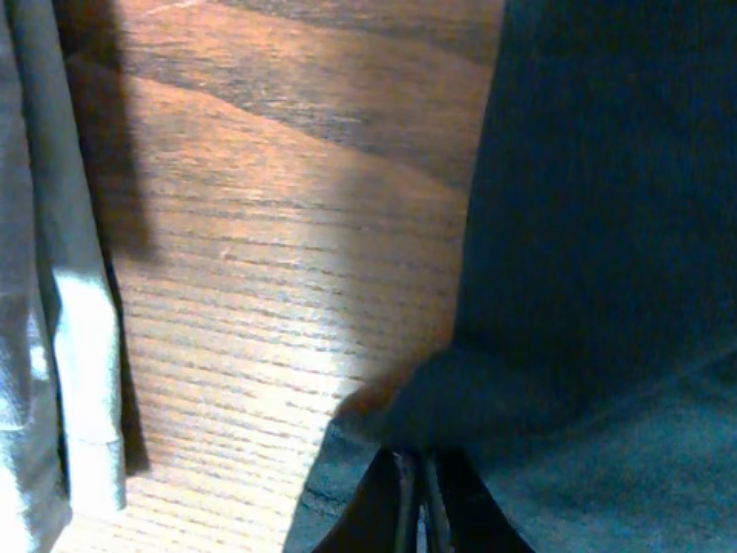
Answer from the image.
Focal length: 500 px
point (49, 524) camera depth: 5 in
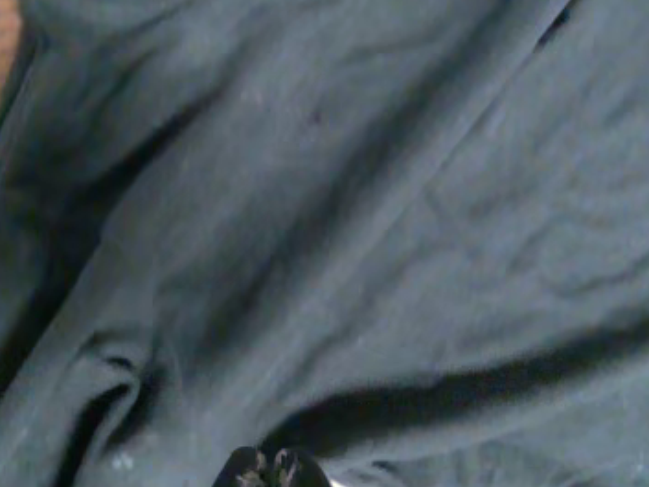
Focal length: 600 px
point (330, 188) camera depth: 8 in
